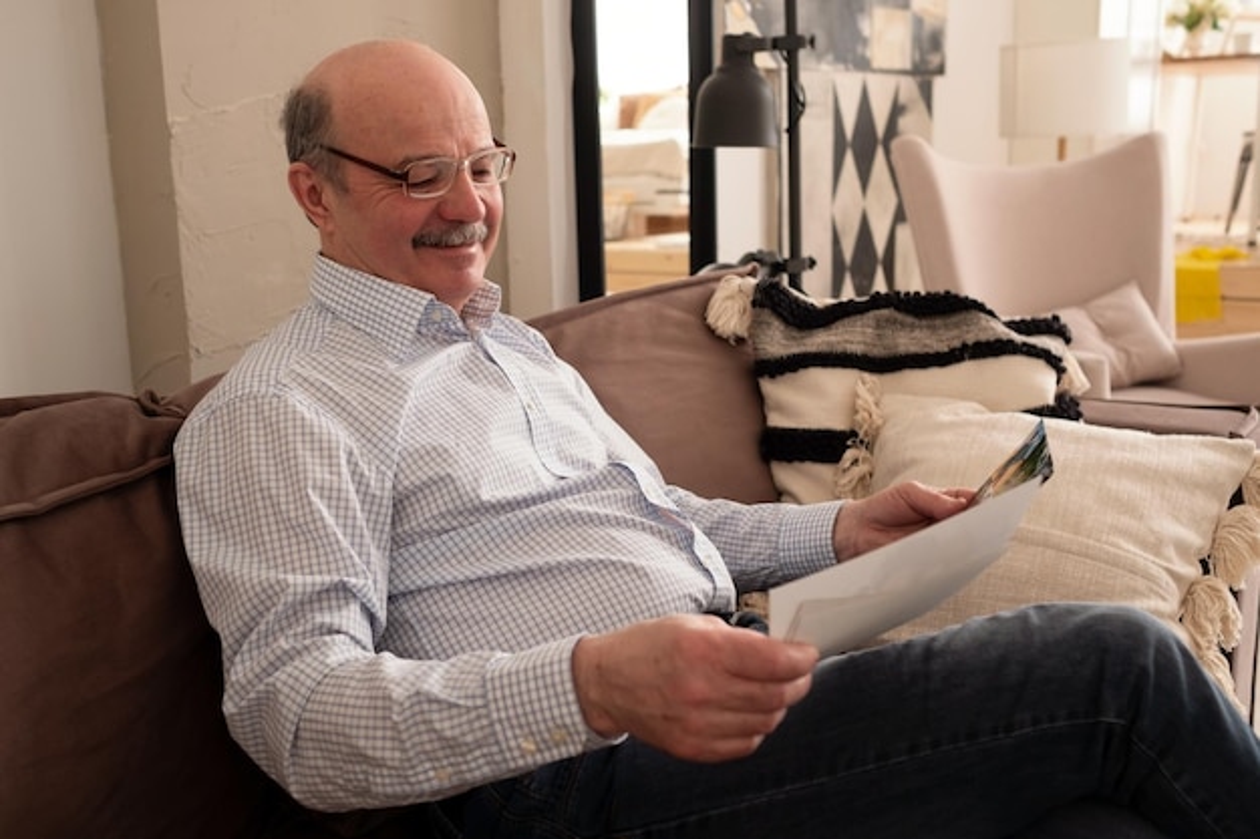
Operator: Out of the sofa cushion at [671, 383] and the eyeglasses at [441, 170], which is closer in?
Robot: the eyeglasses
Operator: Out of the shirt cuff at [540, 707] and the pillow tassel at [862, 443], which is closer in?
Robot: the shirt cuff
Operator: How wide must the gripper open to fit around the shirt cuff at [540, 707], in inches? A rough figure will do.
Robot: 4 inches
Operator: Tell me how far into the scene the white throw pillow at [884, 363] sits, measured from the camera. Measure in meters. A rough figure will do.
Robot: 2.53 meters
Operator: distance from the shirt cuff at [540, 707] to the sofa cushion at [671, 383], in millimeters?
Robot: 840 millimeters
